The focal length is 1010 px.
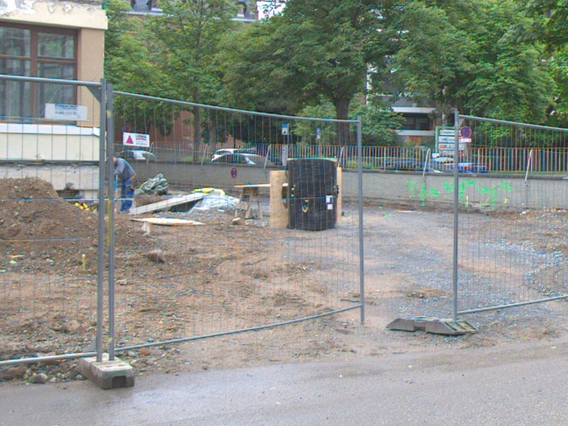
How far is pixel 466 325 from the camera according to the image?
372 inches

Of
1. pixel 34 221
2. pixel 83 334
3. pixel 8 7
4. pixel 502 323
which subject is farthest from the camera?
pixel 8 7

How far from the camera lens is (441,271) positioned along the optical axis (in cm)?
1484

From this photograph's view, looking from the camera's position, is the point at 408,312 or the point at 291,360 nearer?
the point at 291,360

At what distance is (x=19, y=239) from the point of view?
15.7m

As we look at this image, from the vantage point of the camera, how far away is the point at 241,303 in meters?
11.0

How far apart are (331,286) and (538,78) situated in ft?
146

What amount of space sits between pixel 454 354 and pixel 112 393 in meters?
2.82

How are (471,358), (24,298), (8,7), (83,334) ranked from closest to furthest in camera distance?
(471,358), (83,334), (24,298), (8,7)

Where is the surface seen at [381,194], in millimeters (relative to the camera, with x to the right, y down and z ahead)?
(3163, -572, 32989)

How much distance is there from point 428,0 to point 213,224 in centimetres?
2002

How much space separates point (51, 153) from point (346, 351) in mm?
20770

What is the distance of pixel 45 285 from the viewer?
12.3 metres

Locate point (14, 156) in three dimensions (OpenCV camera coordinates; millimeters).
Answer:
(-6982, -1424, 27341)

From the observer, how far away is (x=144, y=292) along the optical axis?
39.1ft

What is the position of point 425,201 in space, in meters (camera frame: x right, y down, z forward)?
(4.43, -0.32, 31.49)

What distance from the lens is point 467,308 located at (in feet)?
37.3

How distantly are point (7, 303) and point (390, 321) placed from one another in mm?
3973

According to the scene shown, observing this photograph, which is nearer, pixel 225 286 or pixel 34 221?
pixel 225 286

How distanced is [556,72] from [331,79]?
27626 millimetres

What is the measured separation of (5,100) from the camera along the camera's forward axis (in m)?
33.3

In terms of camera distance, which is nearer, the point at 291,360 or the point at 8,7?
the point at 291,360

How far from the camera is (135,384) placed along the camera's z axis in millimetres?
7125
